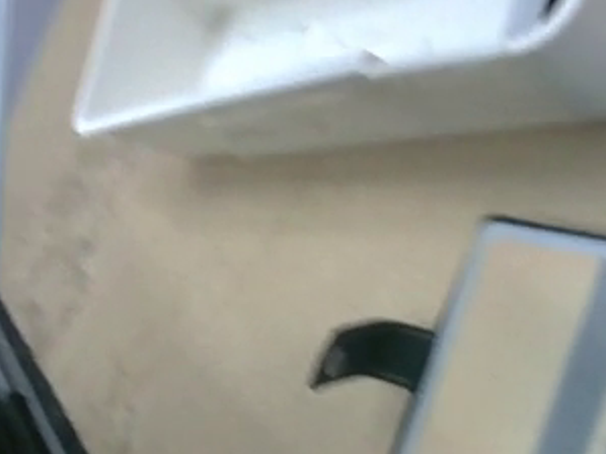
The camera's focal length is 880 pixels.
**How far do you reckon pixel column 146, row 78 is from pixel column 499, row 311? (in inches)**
around 9.8 in

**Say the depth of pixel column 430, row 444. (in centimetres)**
around 27.3 cm

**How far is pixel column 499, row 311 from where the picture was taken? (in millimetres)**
around 271 mm

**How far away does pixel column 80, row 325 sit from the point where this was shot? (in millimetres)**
around 498 mm

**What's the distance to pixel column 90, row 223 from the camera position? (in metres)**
around 0.528 m

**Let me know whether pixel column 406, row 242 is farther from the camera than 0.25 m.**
yes

